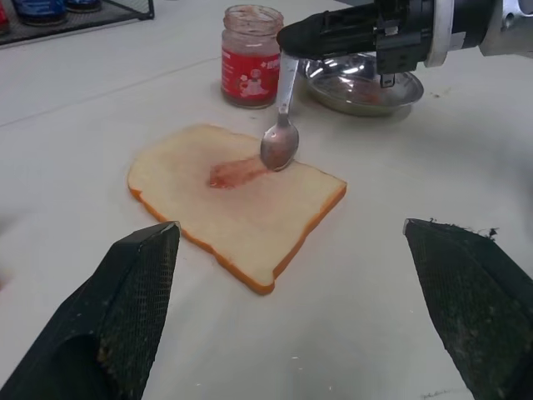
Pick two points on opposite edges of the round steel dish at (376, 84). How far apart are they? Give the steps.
True size: about 12.5 cm
Endpoints: (306, 84), (421, 84)
Size in pixels = 421 - 306 = 115 px
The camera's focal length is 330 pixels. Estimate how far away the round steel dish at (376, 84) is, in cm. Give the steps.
Depth = focal length * true size / size in pixels = 330 * 12.5 / 115 = 35.9 cm
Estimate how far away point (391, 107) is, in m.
0.321
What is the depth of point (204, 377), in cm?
14.6
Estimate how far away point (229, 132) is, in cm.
27.4
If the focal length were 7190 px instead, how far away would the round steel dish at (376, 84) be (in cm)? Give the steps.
Depth = focal length * true size / size in pixels = 7190 * 12.5 / 115 = 781.5 cm
